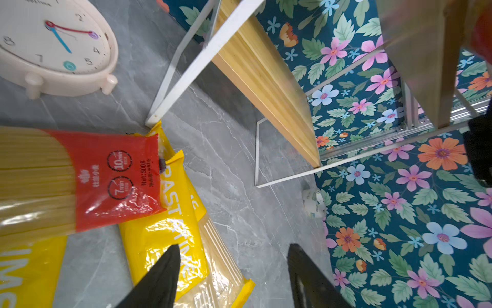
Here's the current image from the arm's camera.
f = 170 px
If grasping right here misses the red-ended packet at pixel (79, 182), should the retry be further to the left or right in the camera view? Format: JSON
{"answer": "left"}
To spot the yellow packet at pixel (151, 233) near the end of an edge-to-edge sweep of the photo, should the sweep begin at the left or right edge? Format: JSON
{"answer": "right"}
Suppose you trimmed away the right half of the picture. Would most of the yellow packet at pixel (151, 233) remain? Format: JSON
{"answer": "yes"}
Taking the gripper as zero, is the red-ended packet at pixel (79, 182)'s sideways error toward the camera's left or right? Format: JSON
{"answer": "left"}
